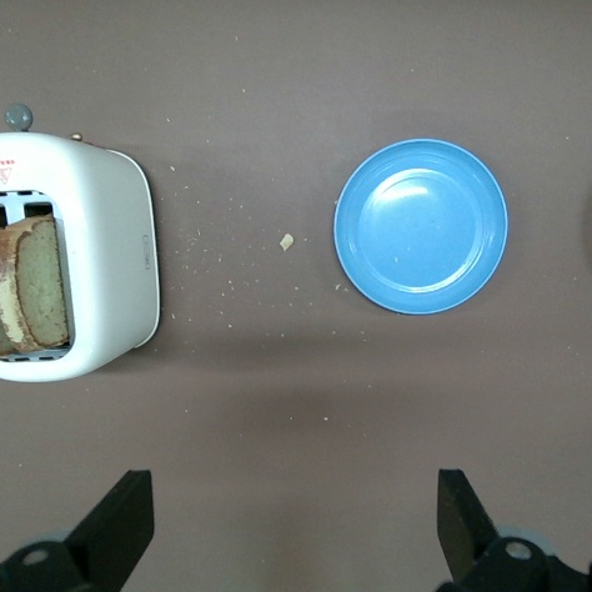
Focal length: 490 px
Would you be wrong to say the bread slice at (25, 255) is in neither the centre nor the right of the picture? Answer in JSON. Answer: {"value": "no"}
As a diptych made by cutting this image in two, which panel omits the bread slice at (25, 255), left or right? Answer in JSON. Answer: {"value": "right"}
